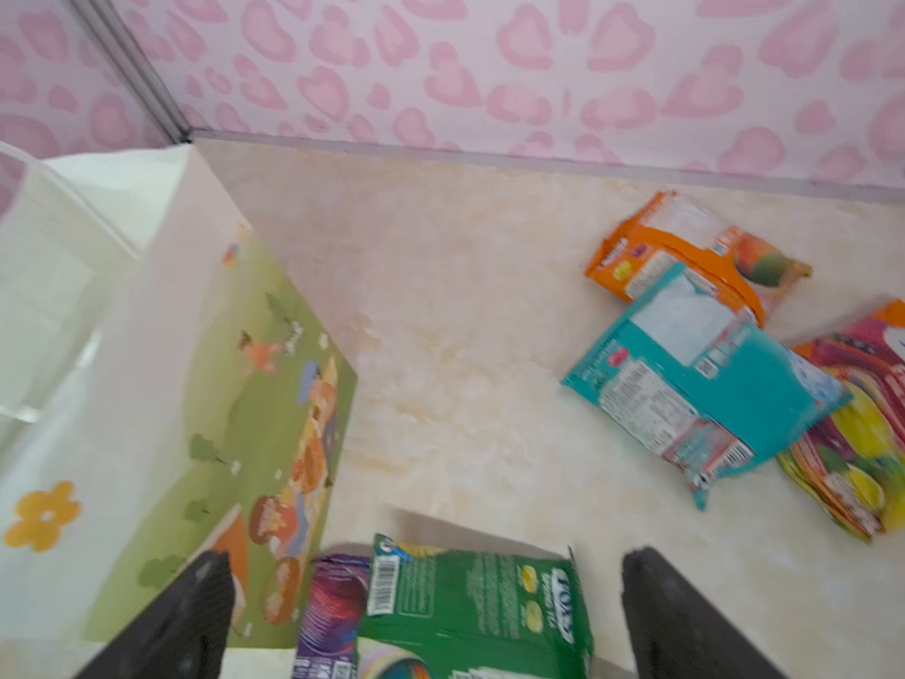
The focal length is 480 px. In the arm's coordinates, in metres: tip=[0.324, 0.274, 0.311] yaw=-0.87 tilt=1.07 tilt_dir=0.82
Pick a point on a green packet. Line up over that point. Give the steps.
Green packet: at (476, 636)
Spot straight below the gripper: (503, 627)
Gap right in the picture ≈ -0.017 m
Gap up in the picture ≈ -0.004 m
Picture right, in the arm's axes = (cos(yaw), sin(yaw)) = (cos(-0.87), sin(-0.87)) = (0.645, -0.764)
Picture up, in the arm's axes = (-sin(yaw), cos(yaw)) = (0.764, 0.645)
Move = gap right * picture right + gap up * picture up = -0.017 * (0.645, -0.764) + (-0.004) * (0.764, 0.645) = (-0.014, 0.010) m
Goal = tip + move = (0.324, 0.274) + (-0.014, 0.010) = (0.310, 0.284) m
Length of the move = sqrt((-0.014)^2 + 0.010^2) = 0.017 m
Lined up before moving (within 0.02 m)? 0.017 < 0.02, so yes
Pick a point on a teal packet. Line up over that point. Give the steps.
Teal packet: at (685, 372)
Spot straight below the gripper: (503, 627)
Gap right in the picture ≈ 0.154 m
Gap up in the picture ≈ 0.154 m
Picture right, in the arm's axes = (cos(yaw), sin(yaw)) = (cos(-0.87), sin(-0.87)) = (0.645, -0.764)
Picture up, in the arm's axes = (-sin(yaw), cos(yaw)) = (0.764, 0.645)
Move = gap right * picture right + gap up * picture up = 0.154 * (0.645, -0.764) + 0.154 * (0.764, 0.645) = (0.217, -0.018) m
Goal = tip + move = (0.324, 0.274) + (0.217, -0.018) = (0.541, 0.256) m
Length of the move = sqrt(0.217^2 + (-0.018)^2) = 0.218 m
Lined up before moving (within 0.02 m)? 0.218 >= 0.02, so no
